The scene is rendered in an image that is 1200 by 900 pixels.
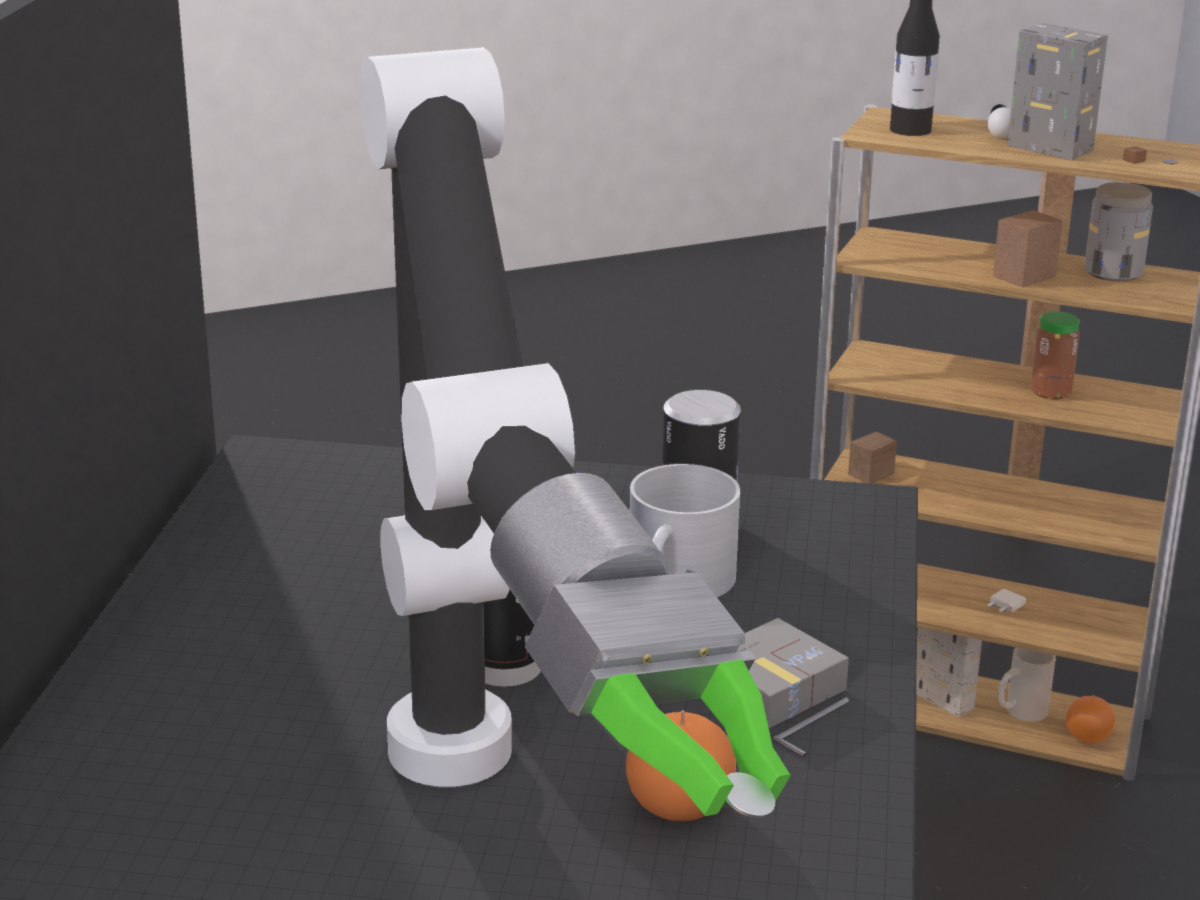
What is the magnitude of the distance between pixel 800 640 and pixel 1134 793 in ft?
5.445

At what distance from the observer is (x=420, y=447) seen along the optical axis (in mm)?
1008

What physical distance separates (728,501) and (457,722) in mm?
373

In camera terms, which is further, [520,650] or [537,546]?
[520,650]

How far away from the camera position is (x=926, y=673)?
317.2cm

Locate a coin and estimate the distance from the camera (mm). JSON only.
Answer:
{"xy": [750, 796], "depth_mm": 867}

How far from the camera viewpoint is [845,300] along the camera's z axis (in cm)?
480.2

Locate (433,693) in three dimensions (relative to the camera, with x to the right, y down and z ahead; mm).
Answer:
(-116, 170, 1368)

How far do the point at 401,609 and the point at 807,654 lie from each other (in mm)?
337

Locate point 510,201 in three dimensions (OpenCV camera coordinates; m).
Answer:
(-0.223, -0.619, 4.885)

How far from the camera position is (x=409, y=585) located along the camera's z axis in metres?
1.308

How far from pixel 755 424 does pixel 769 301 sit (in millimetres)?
711

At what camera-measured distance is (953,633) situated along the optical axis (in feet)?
9.956

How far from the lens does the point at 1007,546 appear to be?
368.4 cm

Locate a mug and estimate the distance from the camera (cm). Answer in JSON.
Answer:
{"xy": [691, 531], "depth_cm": 158.9}

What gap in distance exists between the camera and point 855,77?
202.29 inches

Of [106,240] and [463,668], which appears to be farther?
[106,240]

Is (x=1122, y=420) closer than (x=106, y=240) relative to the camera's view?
No

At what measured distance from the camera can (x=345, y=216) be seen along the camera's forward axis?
4.725m
